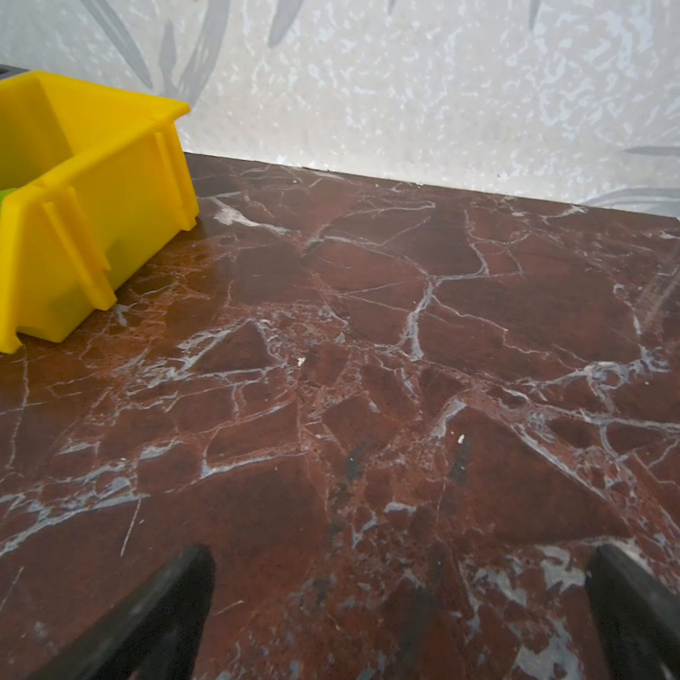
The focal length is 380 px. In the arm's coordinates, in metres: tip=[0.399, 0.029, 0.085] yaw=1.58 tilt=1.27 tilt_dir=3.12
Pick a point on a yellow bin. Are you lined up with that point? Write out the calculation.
Yellow bin: pixel (71, 140)
Going straight down, the gripper lands at: (378, 634)
Offset right in the image ≈ -0.248 m
Offset up in the image ≈ 0.273 m
Image right, in the arm's axes = (cos(yaw), sin(yaw)) = (cos(1.58), sin(1.58)) = (-0.009, 1.000)
Image up, in the arm's axes = (-sin(yaw), cos(yaw)) = (-1.000, -0.009)
Move = offset right * image right + offset up * image up = -0.248 * (-0.009, 1.000) + 0.273 * (-1.000, -0.009) = (-0.271, -0.250) m
Goal = tip + move = (0.399, 0.029) + (-0.271, -0.250) = (0.128, -0.221) m
Length of the move = sqrt((-0.271)^2 + (-0.250)^2) = 0.369 m
Lined up (within 0.02 m)? 0.369 >= 0.02, so no
